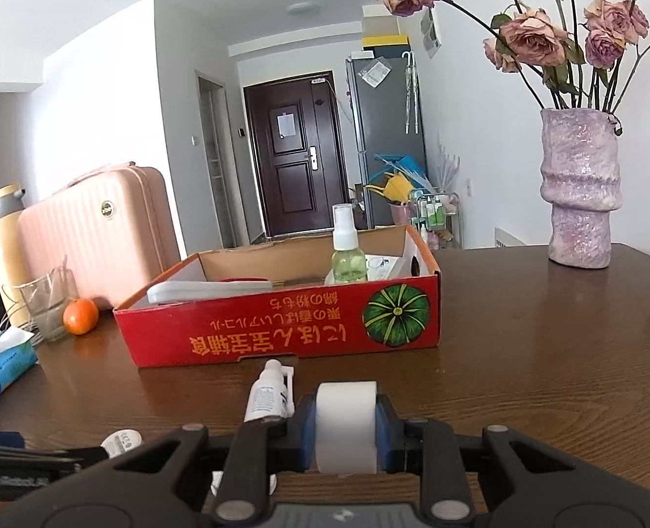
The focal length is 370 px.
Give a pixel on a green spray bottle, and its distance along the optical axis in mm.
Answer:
[347,252], 331 mm

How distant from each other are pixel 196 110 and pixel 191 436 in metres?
3.625

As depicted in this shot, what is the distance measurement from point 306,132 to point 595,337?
15.191 feet

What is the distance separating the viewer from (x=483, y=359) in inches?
11.07

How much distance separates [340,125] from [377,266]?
4.425 meters

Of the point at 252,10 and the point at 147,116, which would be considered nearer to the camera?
the point at 147,116

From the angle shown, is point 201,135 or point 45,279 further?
point 201,135

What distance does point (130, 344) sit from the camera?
1.124 ft

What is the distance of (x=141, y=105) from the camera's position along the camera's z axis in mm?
2449

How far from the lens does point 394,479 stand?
0.179 metres

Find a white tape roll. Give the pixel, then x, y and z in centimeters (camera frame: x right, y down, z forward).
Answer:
(346, 427), at (0.6, 5.0, 10.5)

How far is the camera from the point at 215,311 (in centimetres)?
31.8

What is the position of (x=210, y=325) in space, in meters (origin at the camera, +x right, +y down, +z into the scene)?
(-0.106, 0.054, 0.323)

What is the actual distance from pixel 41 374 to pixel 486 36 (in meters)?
1.616

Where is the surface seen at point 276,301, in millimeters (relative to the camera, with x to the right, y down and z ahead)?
(-41, 31, 308)

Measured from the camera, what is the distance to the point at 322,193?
15.529 feet

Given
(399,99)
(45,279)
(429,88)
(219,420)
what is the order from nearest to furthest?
(219,420) → (45,279) → (429,88) → (399,99)

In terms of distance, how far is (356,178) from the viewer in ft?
15.177

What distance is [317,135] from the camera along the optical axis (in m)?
4.519

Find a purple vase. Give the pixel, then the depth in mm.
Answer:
[581, 189], 411 mm
